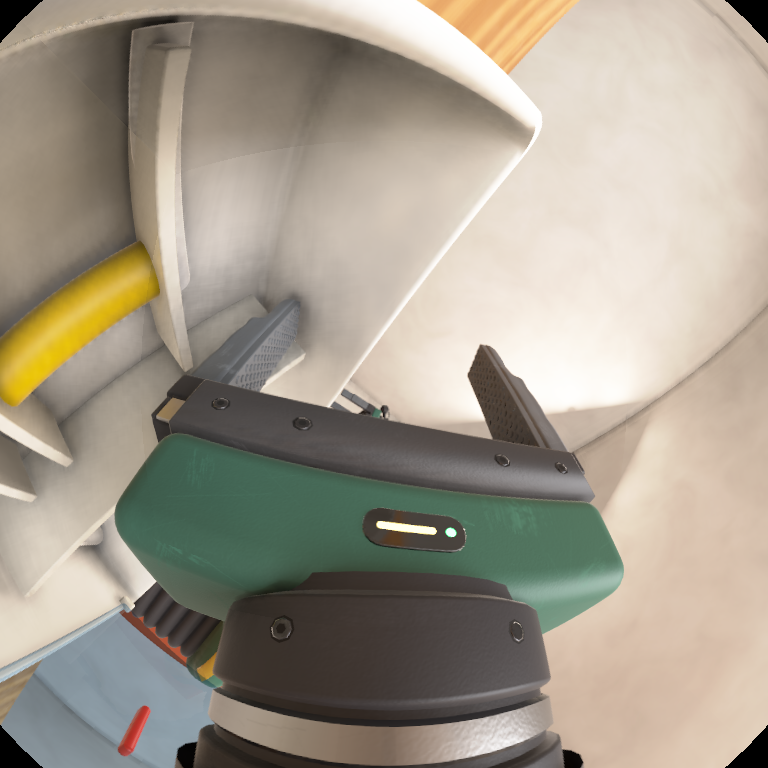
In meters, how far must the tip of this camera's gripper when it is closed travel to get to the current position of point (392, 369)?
2.410

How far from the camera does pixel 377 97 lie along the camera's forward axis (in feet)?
0.254

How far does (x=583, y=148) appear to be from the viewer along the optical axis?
3.687 feet

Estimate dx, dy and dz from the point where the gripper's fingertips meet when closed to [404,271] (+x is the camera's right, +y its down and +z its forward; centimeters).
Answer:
(0.6, -1.9, -6.4)

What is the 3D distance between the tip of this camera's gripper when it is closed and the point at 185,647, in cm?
70.2

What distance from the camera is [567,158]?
3.956 feet

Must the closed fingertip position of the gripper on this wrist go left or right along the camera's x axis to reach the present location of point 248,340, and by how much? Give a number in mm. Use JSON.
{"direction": "left", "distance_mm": 57}

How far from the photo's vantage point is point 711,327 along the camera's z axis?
1.219 m

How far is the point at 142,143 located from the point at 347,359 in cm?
14.7

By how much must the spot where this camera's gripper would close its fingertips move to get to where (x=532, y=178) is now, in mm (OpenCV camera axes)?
(856, -1162, 1188)

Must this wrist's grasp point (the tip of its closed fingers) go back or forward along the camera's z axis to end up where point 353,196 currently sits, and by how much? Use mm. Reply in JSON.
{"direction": "back", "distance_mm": 73}

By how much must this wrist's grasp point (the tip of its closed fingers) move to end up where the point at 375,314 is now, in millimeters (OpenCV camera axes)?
(-7, -6, -40)

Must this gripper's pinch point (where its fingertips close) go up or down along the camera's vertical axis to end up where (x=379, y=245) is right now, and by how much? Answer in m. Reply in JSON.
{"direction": "up", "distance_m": 0.030}

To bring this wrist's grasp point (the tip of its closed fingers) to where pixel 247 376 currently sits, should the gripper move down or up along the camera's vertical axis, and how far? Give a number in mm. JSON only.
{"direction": "down", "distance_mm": 24}

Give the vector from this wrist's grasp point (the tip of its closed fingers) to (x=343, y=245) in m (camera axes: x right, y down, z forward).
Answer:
(-0.021, -0.036, -0.054)

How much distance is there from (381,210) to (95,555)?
0.359m

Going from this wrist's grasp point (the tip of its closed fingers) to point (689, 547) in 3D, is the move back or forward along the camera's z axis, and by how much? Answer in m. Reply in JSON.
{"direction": "forward", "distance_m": 0.647}

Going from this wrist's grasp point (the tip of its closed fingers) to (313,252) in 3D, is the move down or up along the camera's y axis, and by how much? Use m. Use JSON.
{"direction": "up", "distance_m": 0.039}

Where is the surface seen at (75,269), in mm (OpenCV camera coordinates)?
(-110, -41, 65)

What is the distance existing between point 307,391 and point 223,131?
185mm
